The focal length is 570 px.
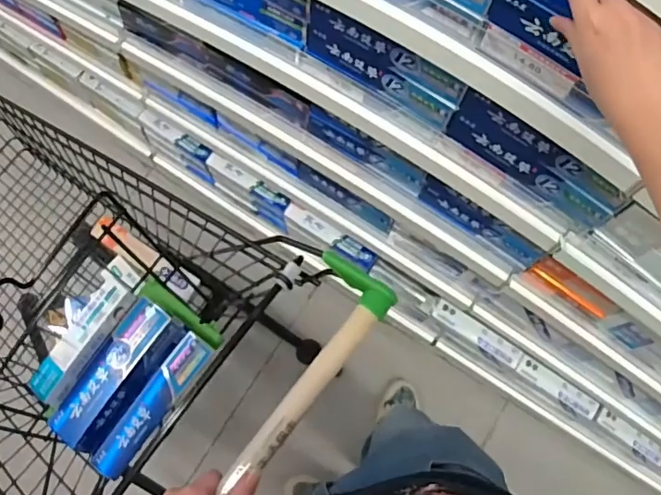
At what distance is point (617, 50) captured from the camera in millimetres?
373

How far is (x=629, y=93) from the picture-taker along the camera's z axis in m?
0.373

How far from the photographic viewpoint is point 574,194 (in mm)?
661

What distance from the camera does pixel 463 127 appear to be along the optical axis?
693 millimetres

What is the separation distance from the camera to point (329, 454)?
53.24 inches

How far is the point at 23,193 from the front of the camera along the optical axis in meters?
1.069

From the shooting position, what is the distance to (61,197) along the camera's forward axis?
1080 mm

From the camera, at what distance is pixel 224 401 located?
137.6 centimetres
